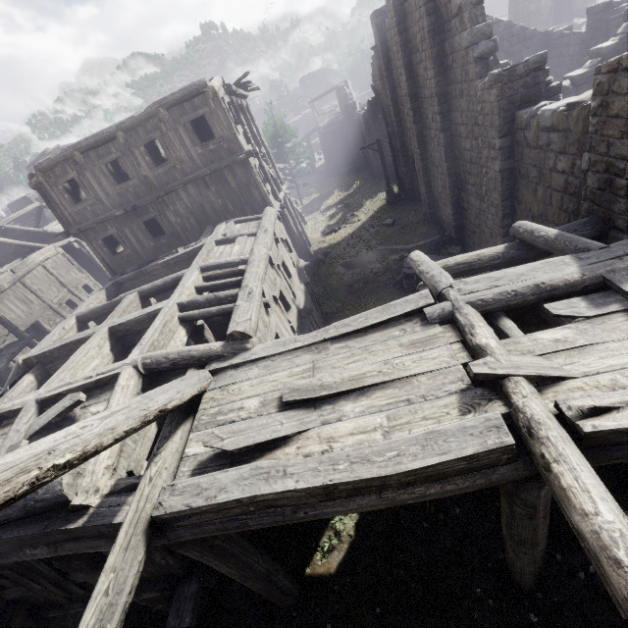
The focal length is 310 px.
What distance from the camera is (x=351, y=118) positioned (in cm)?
3244

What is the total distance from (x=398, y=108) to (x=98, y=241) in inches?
788

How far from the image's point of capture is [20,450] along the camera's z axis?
290cm

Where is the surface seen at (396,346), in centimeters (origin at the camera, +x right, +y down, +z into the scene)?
(127, 50, 480)

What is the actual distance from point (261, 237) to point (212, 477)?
305 inches

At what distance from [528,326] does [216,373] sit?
574 centimetres

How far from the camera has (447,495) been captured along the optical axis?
3.59 metres

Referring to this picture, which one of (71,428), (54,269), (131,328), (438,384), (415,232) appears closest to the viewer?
(71,428)

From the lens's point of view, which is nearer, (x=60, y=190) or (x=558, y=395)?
(x=558, y=395)

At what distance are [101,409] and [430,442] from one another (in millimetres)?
5644

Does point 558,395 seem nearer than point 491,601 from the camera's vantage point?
Yes

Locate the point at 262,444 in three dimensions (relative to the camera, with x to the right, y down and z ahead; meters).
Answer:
(-0.69, 1.74, 4.20)

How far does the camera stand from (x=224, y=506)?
381 centimetres

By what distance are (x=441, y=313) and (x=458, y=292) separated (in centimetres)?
51

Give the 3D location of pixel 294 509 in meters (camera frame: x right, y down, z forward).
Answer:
(-0.23, 2.36, 3.79)

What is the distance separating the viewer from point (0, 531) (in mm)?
4582

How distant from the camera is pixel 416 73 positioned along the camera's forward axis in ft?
51.1

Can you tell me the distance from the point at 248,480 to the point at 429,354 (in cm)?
289

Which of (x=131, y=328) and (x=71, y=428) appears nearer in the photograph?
(x=71, y=428)

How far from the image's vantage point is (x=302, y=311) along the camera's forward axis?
1141 cm

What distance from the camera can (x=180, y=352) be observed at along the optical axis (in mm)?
6164

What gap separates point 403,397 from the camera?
160 inches

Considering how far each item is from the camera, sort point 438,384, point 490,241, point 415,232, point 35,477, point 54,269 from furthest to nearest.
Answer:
point 54,269 → point 415,232 → point 490,241 → point 438,384 → point 35,477
